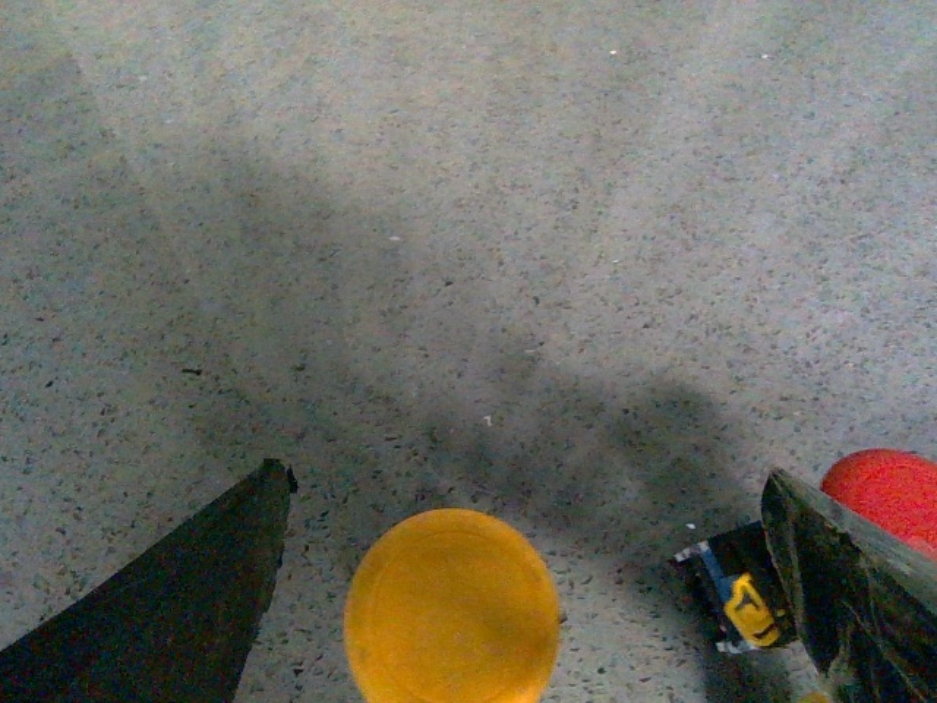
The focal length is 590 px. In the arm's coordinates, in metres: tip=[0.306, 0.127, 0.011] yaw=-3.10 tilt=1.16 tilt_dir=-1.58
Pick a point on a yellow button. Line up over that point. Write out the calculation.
Yellow button: at (451, 607)
Where the gripper would land: (506, 507)
Error right in the picture ≈ -0.010 m
Error up in the picture ≈ -0.019 m
Picture right, in the arm's axes = (cos(yaw), sin(yaw)) = (cos(-3.10), sin(-3.10)) = (-0.999, -0.042)
Picture up, in the arm's axes = (-sin(yaw), cos(yaw)) = (0.042, -0.999)
Move = error right · picture right + error up · picture up = -0.010 · (-0.999, -0.042) + (-0.019) · (0.042, -0.999) = (0.009, 0.019) m
Goal = tip + move = (0.306, 0.127) + (0.009, 0.019) = (0.315, 0.146) m
Length of the move = √(0.009² + 0.019²) = 0.021 m
Lined up already (within 0.02 m)? 0.021 ≥ 0.02, so no
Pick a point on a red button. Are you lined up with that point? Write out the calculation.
Red button: at (886, 497)
Where the gripper would land: (506, 507)
Error right in the picture ≈ 0.077 m
Error up in the picture ≈ 0.006 m
Picture right, in the arm's axes = (cos(yaw), sin(yaw)) = (cos(-3.10), sin(-3.10)) = (-0.999, -0.042)
Picture up, in the arm's axes = (-sin(yaw), cos(yaw)) = (0.042, -0.999)
Move = error right · picture right + error up · picture up = 0.077 · (-0.999, -0.042) + 0.006 · (0.042, -0.999) = (-0.077, -0.009) m
Goal = tip + move = (0.306, 0.127) + (-0.077, -0.009) = (0.229, 0.118) m
Length of the move = √((-0.077)² + (-0.009)²) = 0.078 m
Lined up (within 0.02 m)? 0.078 ≥ 0.02, so no
